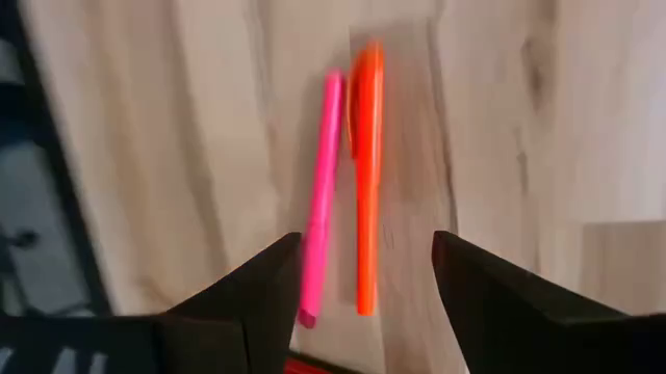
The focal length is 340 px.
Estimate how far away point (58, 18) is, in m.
0.193
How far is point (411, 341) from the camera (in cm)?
18.7
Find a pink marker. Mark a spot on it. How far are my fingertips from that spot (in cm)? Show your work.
Where the fingertips would meet: pixel (372, 244), depth ~ 10.9 cm
Pink marker: pixel (315, 244), depth ~ 17.8 cm
Forward = object depth - fingertip depth = 17.8 - 10.9 = 6.9 cm
Right of the fingertips ~ -2.3 cm
Down from the fingertips ~ 1.2 cm
Distance = sqrt(forward**2 + right**2 + down**2) = sqrt(6.9**2 + (-2.3)**2 + 1.2**2) = 7.4 cm
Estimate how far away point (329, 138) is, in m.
0.165
